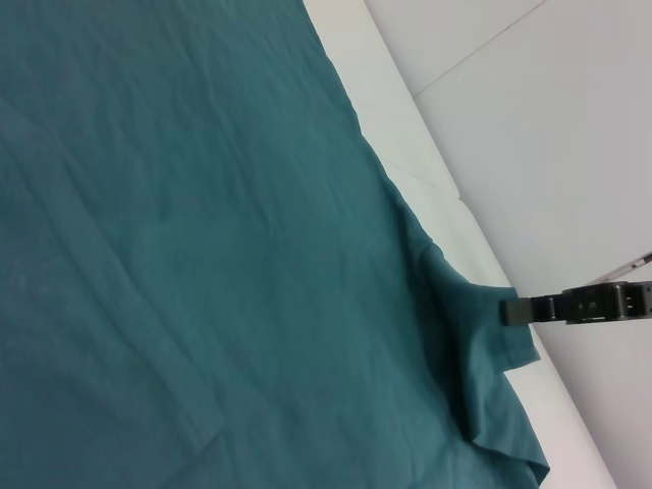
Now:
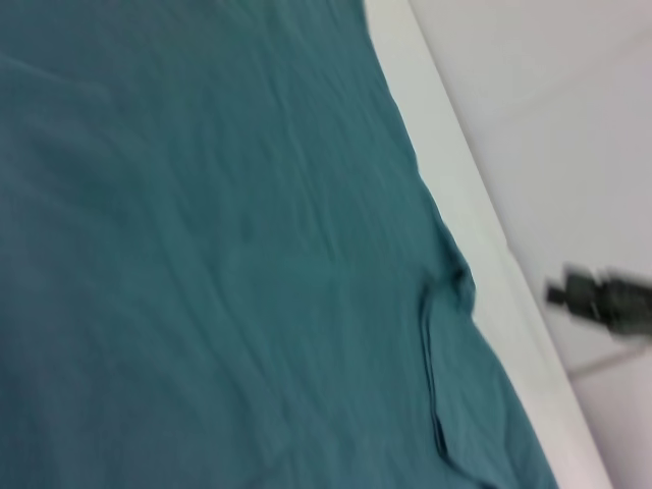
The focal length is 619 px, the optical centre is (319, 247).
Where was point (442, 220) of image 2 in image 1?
[387, 176]
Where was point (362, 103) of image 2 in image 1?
[293, 63]
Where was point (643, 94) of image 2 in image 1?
[583, 30]
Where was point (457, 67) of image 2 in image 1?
[397, 20]
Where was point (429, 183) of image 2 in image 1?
[373, 142]
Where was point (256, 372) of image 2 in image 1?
[180, 356]
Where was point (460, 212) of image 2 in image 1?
[409, 168]
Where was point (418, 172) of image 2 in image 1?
[360, 131]
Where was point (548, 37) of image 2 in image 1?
out of view
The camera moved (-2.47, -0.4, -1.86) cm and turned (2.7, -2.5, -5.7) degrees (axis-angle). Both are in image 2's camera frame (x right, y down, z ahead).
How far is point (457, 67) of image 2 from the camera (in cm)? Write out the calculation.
Same point in image 1: (397, 20)
Lens distortion: small
Corrected for the turn = (397, 20) rotated by (-2.7, 2.5, 5.7) degrees = (444, 61)
Shift in x = 444 − 457 = -13 px
Pixels from centre = 444 − 319 = 125 px
Depth = (focal length × move right − pixels from centre × move ahead) / shift = (619 × (-2.47) − 125 × (-1.86)) / (-13) = (-1528.93 − (-232.5)) / (-13) = -1296.43 / (-13) = 99.7 cm
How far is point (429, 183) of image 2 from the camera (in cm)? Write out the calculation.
Same point in image 1: (373, 142)
Lens distortion: small
Corrected for the turn = (373, 142) rotated by (-2.7, 2.5, 5.7) degrees = (409, 178)
Shift in x = 409 − 429 = -20 px
Pixels from centre = 409 − 319 = 90 px
Depth = (focal length × move right − pixels from centre × move ahead) / shift = (619 × (-2.47) − 90 × (-1.86)) / (-20) = (-1528.93 − (-167.4)) / (-20) = -1361.53 / (-20) = 68.1 cm
